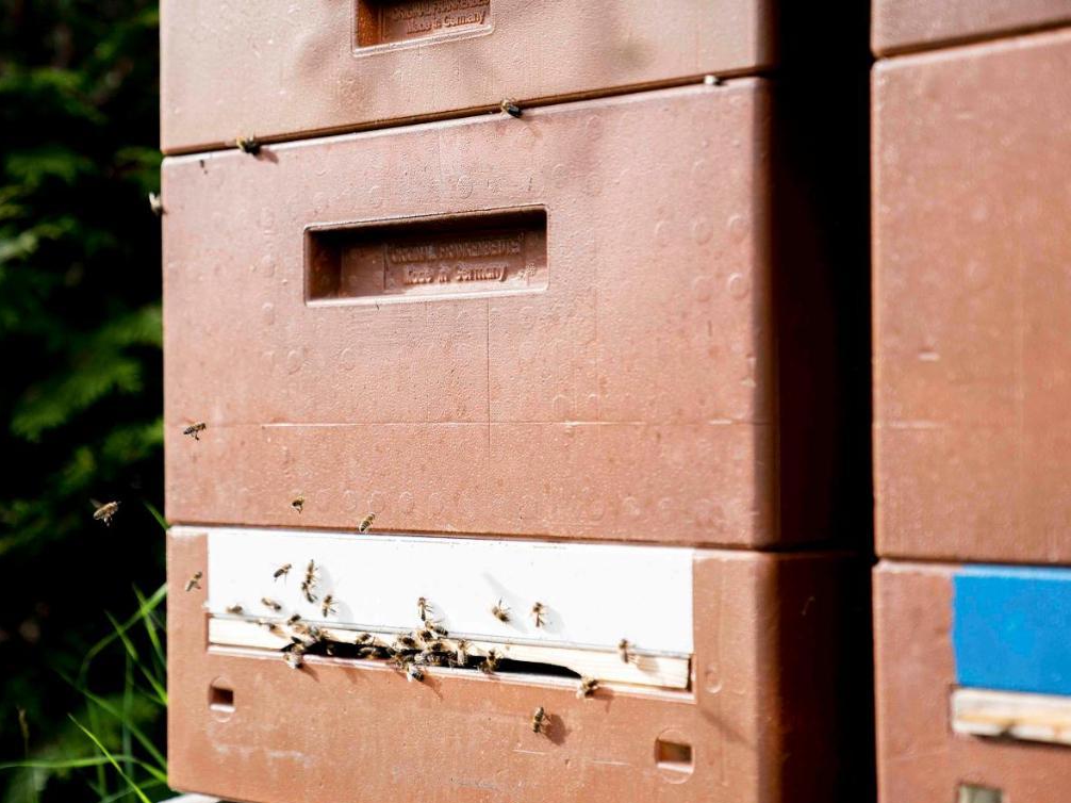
(1) So how far away from us is the white painted board at (463, 586) in this picture (m)? Round it. Leave out the unit.
Solution: 1.12
(2) depth from camera for the embossed handle recess at (428, 258)
Answer in m. Round it. Leave out the unit.
Solution: 1.15
(3) distance from camera to the brown beehive box at (473, 730) (m)? Round it. Leave out the unit.
Solution: 1.12
(4) The embossed handle recess at (428, 258) and the brown beehive box at (473, 730): distance (m)? Round it. Leave out the unit.
Solution: 0.28
